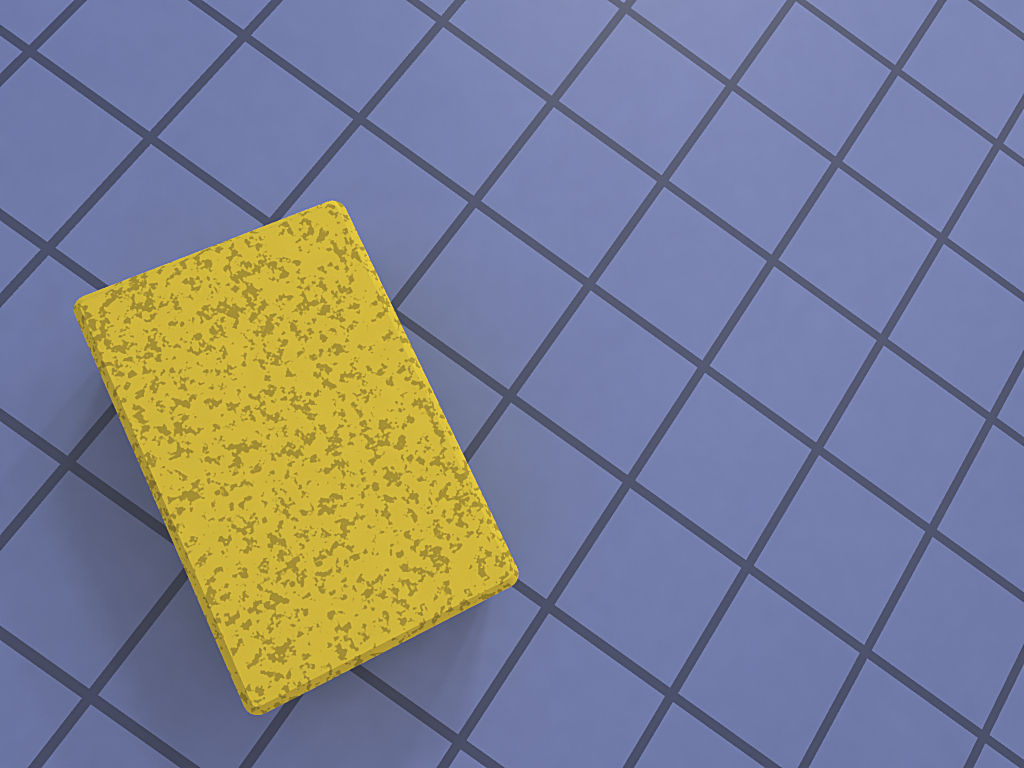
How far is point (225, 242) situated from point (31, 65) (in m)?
0.095

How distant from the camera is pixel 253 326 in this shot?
204 mm

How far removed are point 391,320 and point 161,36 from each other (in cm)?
12.0

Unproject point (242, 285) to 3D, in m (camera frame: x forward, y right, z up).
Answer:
(0.205, -0.062, 0.023)

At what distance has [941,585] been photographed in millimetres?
257

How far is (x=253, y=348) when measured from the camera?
20.3 centimetres

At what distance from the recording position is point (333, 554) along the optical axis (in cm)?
19.7

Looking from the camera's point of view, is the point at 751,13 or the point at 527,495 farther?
the point at 751,13

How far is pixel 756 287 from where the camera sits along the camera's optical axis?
10.51 inches

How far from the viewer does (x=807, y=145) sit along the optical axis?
0.279m

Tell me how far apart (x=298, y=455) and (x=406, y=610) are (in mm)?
42

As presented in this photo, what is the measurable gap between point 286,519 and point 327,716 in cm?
6.2

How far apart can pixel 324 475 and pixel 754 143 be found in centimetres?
17.0

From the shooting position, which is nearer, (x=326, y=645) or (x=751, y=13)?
(x=326, y=645)

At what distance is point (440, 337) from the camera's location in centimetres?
24.9

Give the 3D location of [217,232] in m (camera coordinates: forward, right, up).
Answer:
(0.245, -0.081, 0.042)

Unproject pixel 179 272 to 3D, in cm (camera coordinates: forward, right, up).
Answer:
(20.4, -7.6, 2.6)

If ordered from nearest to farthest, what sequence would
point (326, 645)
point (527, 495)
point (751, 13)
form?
point (326, 645) < point (527, 495) < point (751, 13)

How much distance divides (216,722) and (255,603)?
50 mm

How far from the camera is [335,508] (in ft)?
0.651

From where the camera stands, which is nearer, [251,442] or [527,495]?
[251,442]

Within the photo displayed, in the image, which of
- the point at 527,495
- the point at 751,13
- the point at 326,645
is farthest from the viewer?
the point at 751,13

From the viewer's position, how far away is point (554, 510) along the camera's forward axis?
244mm
